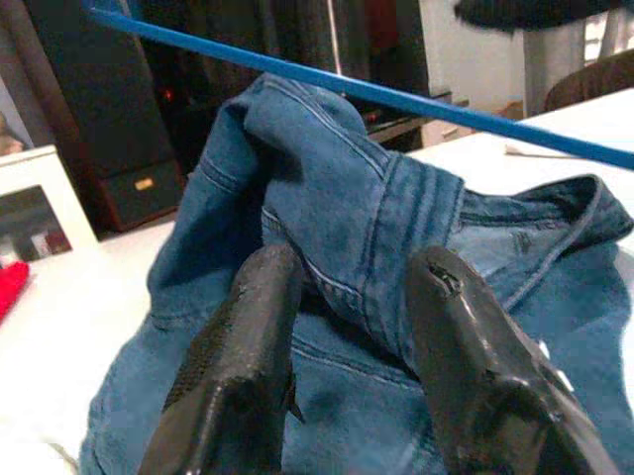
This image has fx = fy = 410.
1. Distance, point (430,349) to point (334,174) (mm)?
121
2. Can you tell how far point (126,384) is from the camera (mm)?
229
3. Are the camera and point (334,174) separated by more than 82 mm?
yes
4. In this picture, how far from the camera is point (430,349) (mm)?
80
